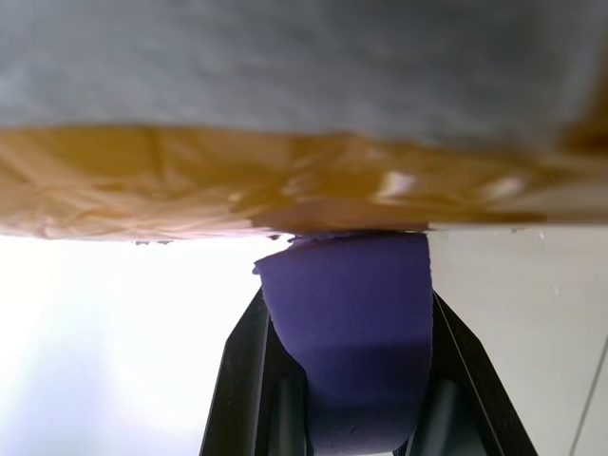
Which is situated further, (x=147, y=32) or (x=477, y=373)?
(x=477, y=373)

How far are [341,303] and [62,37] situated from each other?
0.171 ft

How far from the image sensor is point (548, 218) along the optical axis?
0.249ft

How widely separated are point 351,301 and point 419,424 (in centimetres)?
2.7

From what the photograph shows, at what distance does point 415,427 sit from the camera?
0.066 m

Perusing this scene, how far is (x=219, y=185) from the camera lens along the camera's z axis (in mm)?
54

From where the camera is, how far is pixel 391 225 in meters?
0.062

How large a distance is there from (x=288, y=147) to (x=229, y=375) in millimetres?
36

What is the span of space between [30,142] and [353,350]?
2.22 inches

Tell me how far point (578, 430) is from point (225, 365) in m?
0.271

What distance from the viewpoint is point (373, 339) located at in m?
0.060

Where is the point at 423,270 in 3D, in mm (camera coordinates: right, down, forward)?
(20, 7, 63)

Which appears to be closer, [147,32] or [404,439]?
[147,32]

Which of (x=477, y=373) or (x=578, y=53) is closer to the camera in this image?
(x=578, y=53)

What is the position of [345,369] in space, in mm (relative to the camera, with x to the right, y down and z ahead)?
(7, 24, 63)

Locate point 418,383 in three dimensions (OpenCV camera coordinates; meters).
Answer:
(0.019, 0.026, 0.063)

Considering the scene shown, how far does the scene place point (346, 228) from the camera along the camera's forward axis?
6.2 centimetres

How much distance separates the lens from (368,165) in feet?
0.171

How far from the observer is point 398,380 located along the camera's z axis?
0.201 ft

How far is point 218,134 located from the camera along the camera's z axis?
0.162 ft
